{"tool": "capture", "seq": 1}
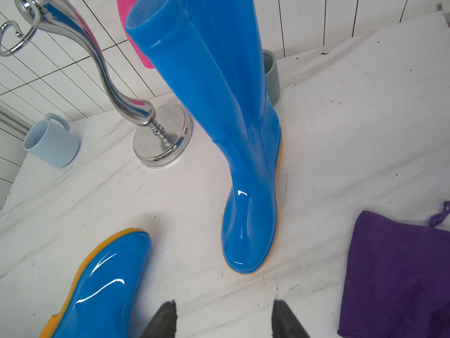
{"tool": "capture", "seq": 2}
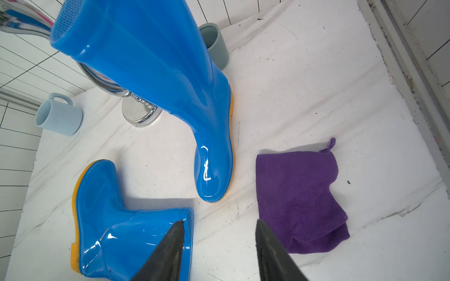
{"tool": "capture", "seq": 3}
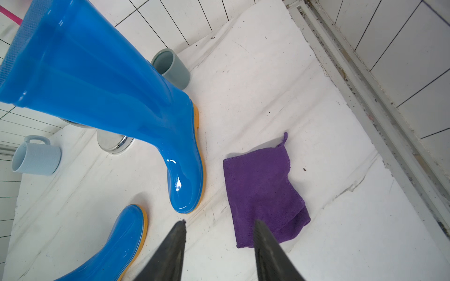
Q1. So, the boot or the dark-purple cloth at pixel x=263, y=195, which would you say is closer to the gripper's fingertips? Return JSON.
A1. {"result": "dark-purple cloth"}

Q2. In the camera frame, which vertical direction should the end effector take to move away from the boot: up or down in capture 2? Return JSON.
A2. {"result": "up"}

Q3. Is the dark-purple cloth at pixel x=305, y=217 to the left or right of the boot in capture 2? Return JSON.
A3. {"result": "right"}

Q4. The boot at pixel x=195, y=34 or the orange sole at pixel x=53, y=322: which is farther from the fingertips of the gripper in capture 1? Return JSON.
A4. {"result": "orange sole"}

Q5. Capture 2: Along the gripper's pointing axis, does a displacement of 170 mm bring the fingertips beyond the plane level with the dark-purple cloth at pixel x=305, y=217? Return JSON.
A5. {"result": true}

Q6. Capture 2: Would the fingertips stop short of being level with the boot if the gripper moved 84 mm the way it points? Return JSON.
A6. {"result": true}

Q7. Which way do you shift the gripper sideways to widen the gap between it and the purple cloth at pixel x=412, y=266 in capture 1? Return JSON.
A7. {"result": "left"}

